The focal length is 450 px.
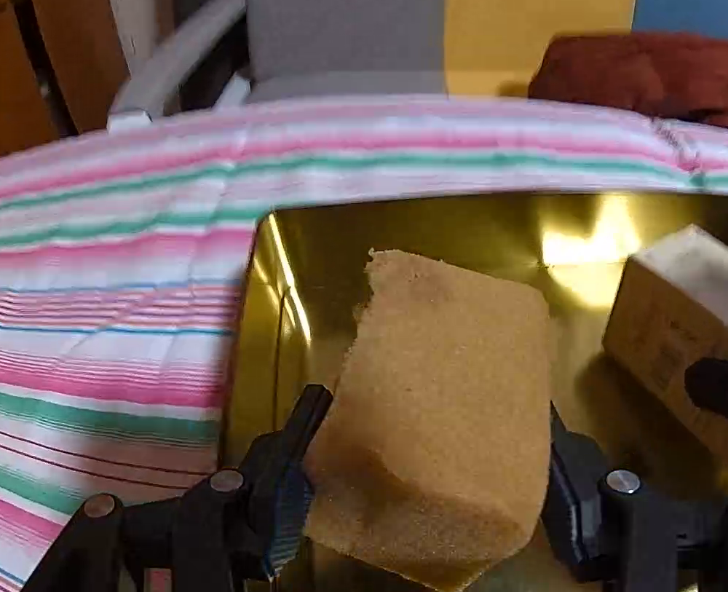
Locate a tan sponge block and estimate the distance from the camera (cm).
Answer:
(448, 408), 8.6 cm

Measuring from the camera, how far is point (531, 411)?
0.284ft

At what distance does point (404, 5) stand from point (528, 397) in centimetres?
80.5

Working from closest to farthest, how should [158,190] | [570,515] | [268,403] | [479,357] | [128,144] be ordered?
[570,515], [479,357], [268,403], [158,190], [128,144]

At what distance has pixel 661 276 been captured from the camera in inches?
5.35

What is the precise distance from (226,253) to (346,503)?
0.612 ft

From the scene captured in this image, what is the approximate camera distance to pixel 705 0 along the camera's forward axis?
561 mm

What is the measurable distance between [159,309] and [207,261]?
0.128 feet

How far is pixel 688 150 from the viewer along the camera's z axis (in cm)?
28.3

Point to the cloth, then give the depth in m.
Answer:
[69, 277], 0.252 m

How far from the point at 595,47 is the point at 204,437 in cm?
62.5

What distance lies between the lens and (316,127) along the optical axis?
315 millimetres

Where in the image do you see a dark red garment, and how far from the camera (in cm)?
(702,88), 32.8 cm

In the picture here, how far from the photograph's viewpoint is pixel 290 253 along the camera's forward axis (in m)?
0.20

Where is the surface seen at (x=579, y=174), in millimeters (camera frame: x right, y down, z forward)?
(141, -80, 262)

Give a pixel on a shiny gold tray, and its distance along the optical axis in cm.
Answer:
[266, 321], 17.7 cm

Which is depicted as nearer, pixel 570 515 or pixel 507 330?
pixel 570 515

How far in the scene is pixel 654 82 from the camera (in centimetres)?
38.3

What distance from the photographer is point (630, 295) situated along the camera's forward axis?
0.15 m

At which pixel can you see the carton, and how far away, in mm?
(717, 328), 117 mm

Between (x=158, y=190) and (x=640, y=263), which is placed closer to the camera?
(x=640, y=263)

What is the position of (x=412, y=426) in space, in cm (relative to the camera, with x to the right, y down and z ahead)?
(0.9, 2.5, 8.4)
